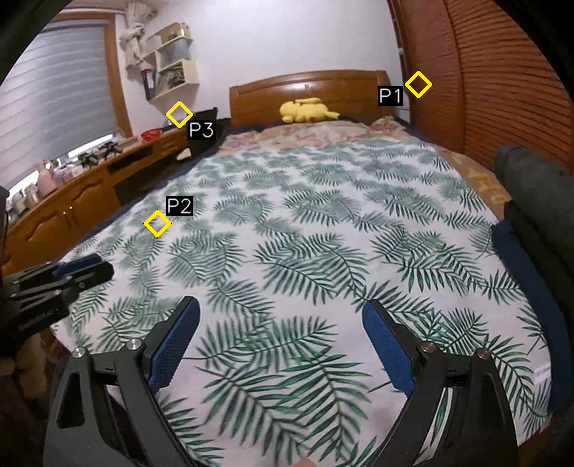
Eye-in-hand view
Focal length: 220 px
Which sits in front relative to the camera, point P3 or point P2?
point P2

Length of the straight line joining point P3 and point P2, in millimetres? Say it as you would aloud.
two thousand thirty-four millimetres

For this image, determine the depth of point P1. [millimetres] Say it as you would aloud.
one thousand twenty-one millimetres

